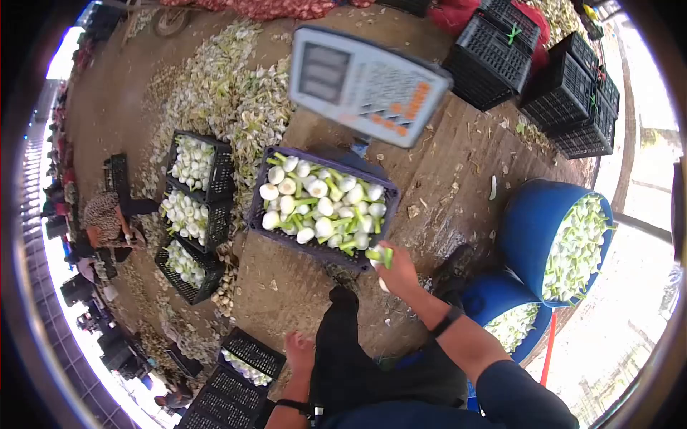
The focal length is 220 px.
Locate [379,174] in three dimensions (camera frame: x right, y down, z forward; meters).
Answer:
(0.102, -0.147, 0.869)

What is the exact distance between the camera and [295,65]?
0.967ft

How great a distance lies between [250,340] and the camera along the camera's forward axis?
1.219 metres

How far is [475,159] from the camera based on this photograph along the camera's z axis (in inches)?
36.73

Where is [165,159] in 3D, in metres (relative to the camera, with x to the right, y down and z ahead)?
(-1.481, -0.405, 1.229)

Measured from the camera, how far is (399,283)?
0.456 m

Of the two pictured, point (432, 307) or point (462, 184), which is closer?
point (432, 307)

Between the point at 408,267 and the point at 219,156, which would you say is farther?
the point at 219,156

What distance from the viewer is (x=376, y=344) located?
118.8cm

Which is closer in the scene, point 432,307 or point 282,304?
point 432,307

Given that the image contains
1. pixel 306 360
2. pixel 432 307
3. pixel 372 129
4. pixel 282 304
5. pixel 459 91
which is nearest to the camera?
pixel 372 129

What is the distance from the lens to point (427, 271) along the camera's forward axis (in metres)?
1.057

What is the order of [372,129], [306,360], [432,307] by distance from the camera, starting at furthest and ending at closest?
1. [306,360]
2. [432,307]
3. [372,129]

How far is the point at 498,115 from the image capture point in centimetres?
96.7

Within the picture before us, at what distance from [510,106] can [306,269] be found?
1.517 meters

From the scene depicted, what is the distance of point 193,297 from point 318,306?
31.16 inches

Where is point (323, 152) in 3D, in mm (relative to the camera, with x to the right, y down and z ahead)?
(-136, -257, 946)

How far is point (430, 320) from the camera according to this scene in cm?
41.1

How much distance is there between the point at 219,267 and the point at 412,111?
4.649 feet

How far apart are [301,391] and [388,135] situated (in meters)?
0.592

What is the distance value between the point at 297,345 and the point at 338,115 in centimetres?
57.0

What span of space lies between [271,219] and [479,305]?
0.939 metres

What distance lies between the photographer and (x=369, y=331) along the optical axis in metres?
1.153
